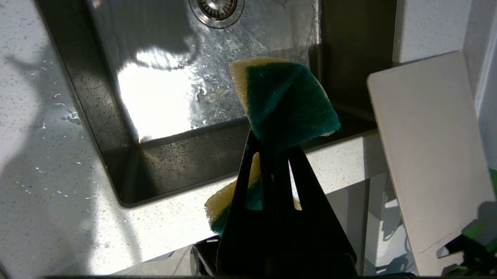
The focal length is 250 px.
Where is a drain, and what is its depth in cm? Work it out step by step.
Position in the image: (218, 12)
Edges: (194, 14), (240, 14)
Apparent span = 240 − 194 = 46 px
Physical span ≈ 9.7 cm
Distance = focal length × physical span ÷ apparent span = 250 × 9.7 ÷ 46 = 52.7 cm
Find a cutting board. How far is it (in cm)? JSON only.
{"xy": [420, 91], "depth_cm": 41.6}
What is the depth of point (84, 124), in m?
0.307
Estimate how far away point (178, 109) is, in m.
0.546
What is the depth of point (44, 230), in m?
0.328
